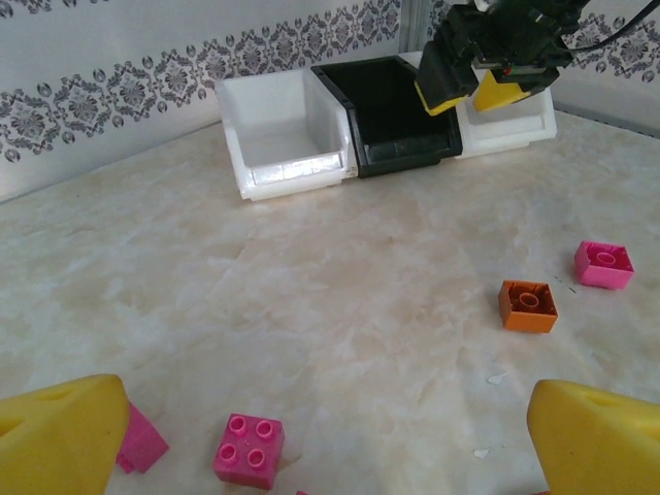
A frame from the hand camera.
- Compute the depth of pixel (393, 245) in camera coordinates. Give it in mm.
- roughly 373 mm
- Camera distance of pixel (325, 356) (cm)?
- roughly 28.9 cm
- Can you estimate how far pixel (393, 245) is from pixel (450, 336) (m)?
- roughly 0.106 m
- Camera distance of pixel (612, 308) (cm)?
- roughly 30.7 cm
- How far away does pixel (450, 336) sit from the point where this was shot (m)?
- roughly 0.296 m
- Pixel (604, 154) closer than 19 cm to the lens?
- no
